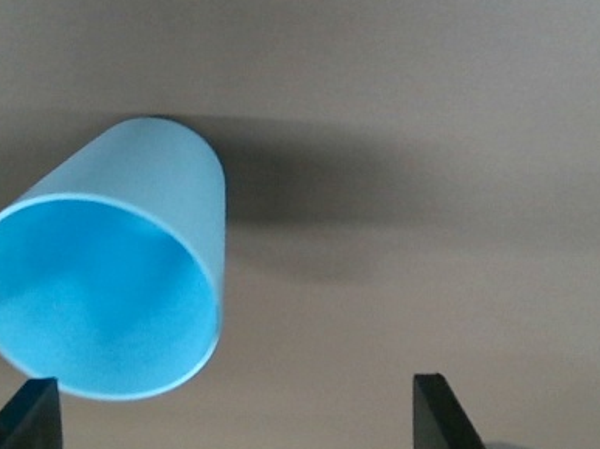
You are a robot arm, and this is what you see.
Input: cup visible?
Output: yes
